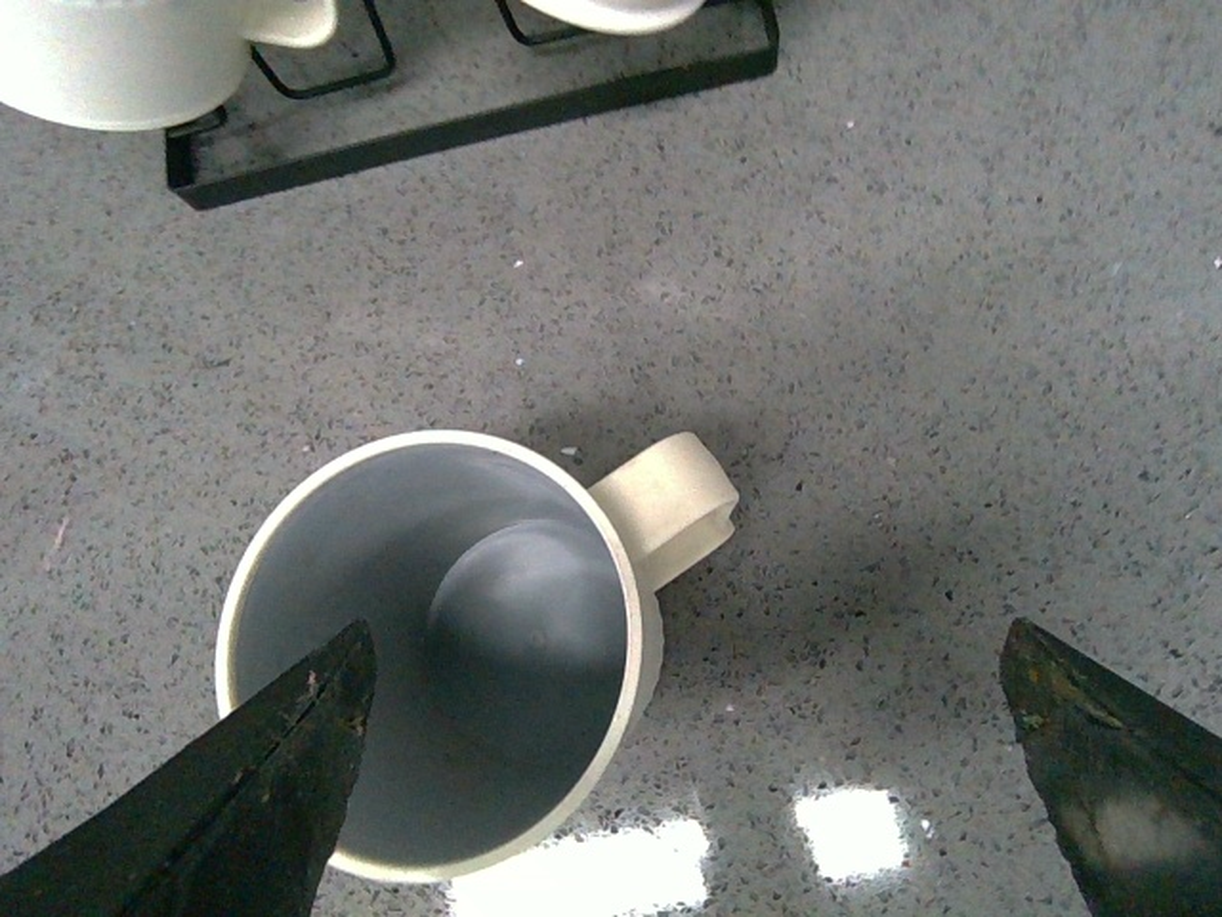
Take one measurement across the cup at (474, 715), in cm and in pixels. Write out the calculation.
True size ~ 7.8 cm
Edges: (473, 870), (477, 435)
Size in pixels = sqrt((477 - 473)**2 + (870 - 435)**2) = 435 px
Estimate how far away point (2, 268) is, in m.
0.295
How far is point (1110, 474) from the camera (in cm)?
22.0
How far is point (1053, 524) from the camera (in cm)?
21.9
